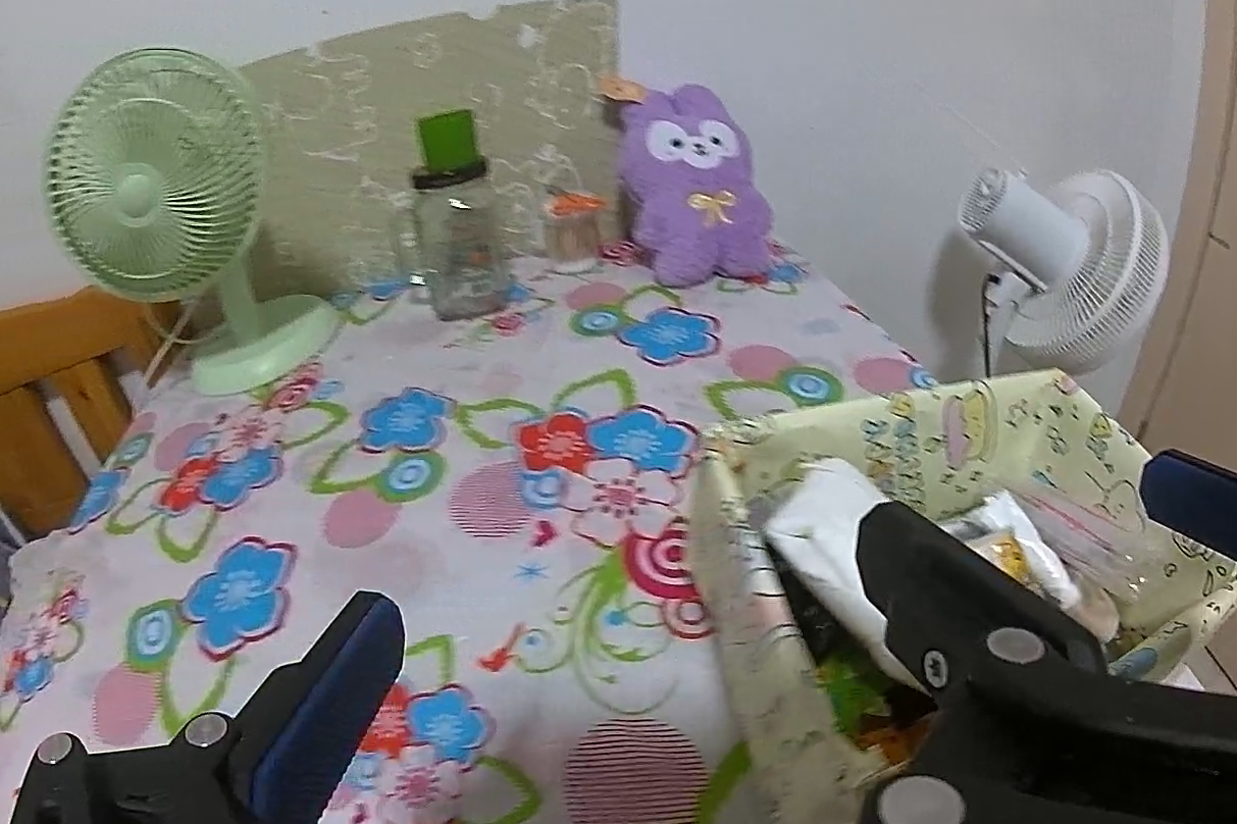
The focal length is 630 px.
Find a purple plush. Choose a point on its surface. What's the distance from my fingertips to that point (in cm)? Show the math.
Where the fingertips would meet: pixel (658, 582), depth ≈ 13.1 cm
Purple plush: pixel (700, 187), depth ≈ 56.2 cm
Ahead = object depth − fingertip depth = 56.2 − 13.1 = 43.1 cm
Right of the fingertips ≈ 3.9 cm
Down from the fingertips ≈ -25.2 cm
Distance = √(ahead² + right² + down²) = √(43.1² + 3.9² + (-25.2)²) = 50.1 cm
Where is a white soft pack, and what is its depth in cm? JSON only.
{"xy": [822, 533], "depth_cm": 19.5}
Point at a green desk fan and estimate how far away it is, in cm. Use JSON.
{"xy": [154, 207], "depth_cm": 33.6}
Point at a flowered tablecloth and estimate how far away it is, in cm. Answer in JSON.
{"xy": [450, 472], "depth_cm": 38.5}
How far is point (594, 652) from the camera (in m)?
0.28
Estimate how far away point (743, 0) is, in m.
0.57
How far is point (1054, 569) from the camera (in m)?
0.23
